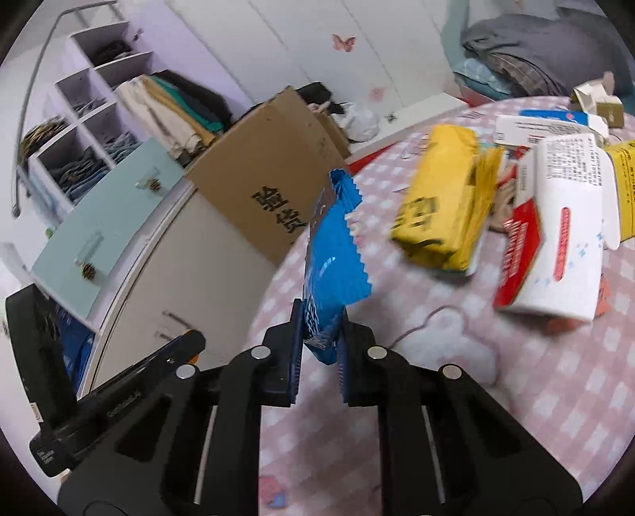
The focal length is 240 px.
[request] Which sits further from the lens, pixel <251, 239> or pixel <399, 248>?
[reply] pixel <251, 239>
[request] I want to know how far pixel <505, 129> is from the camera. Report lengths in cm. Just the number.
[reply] 14.7
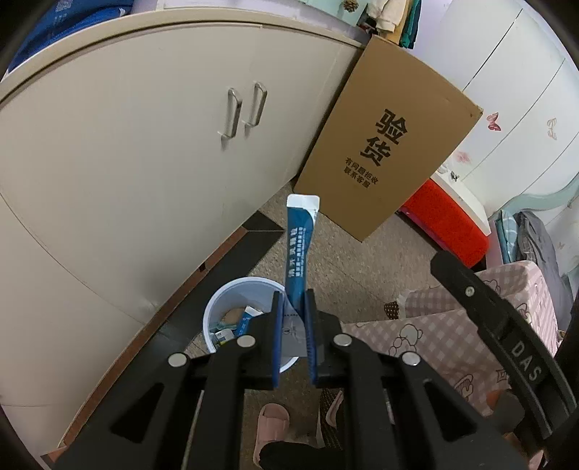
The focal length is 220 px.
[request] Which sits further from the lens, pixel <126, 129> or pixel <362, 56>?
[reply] pixel <362, 56>
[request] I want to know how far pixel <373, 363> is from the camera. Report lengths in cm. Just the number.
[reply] 6.1
